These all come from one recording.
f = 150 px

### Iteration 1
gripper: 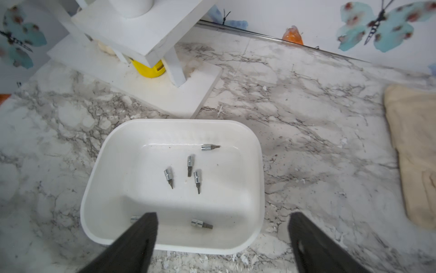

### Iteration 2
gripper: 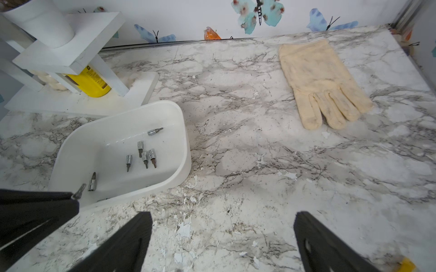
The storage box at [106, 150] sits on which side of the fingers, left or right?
left

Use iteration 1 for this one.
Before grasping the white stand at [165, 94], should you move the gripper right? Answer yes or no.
no

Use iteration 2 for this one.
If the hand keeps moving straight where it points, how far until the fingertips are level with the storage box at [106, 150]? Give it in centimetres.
approximately 23.1cm

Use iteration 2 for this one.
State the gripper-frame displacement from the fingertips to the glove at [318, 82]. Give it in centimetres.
right by 21.6cm; up by 3.4cm; forward by 28.8cm

